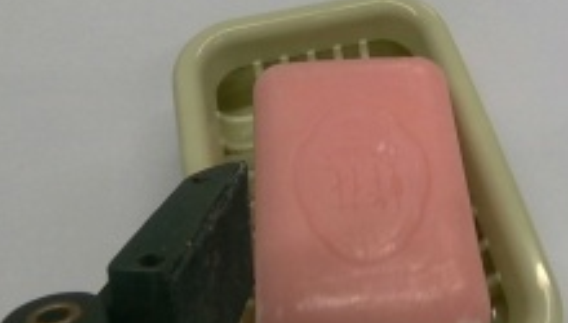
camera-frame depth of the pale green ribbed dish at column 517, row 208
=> In camera coordinates, the pale green ribbed dish at column 517, row 208 has a depth of 14.2 cm.
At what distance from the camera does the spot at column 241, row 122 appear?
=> The depth of the spot at column 241, row 122 is 17.9 cm.
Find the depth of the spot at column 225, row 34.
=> The depth at the spot at column 225, row 34 is 17.6 cm.
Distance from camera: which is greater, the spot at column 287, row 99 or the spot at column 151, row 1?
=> Ranking the spot at column 287, row 99 and the spot at column 151, row 1 by depth, the farther comes out as the spot at column 151, row 1.
